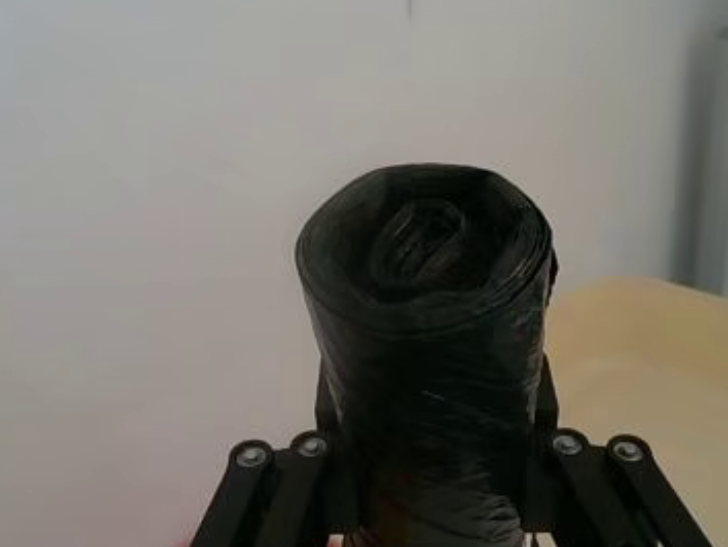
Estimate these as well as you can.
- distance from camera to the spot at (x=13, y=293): 34.0 cm
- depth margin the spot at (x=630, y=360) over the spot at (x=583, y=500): 56.5 cm
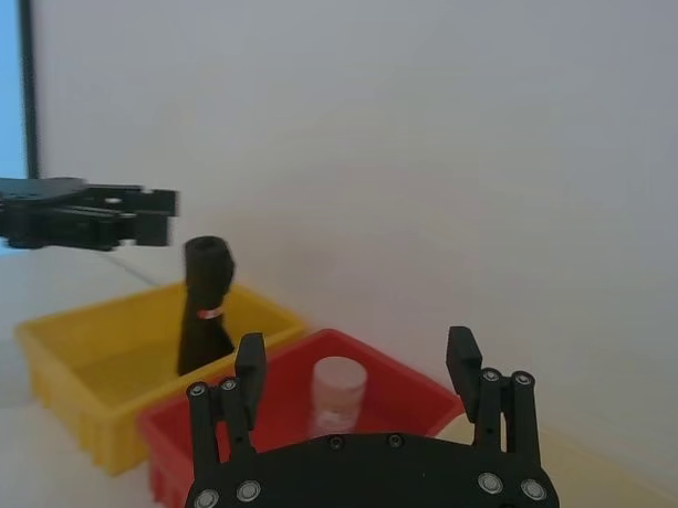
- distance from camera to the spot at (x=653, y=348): 34.0 cm
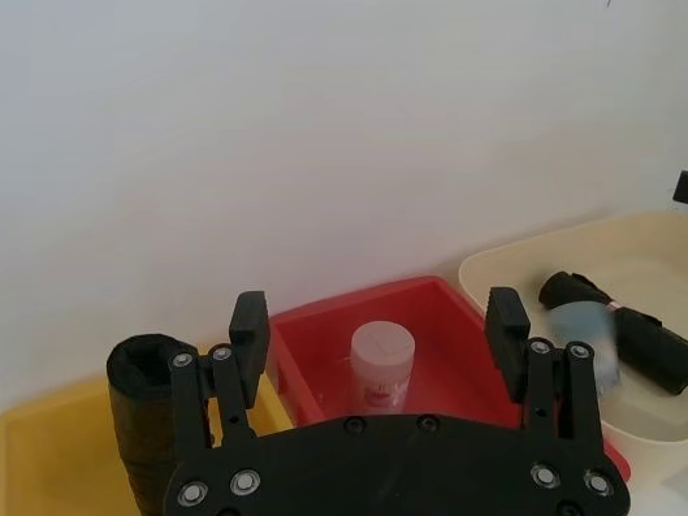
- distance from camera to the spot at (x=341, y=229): 43.4 cm
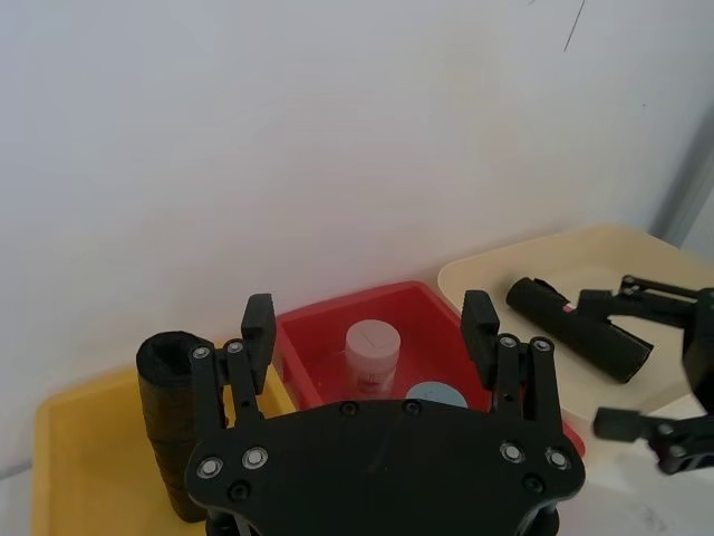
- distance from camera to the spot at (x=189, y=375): 26.2 cm
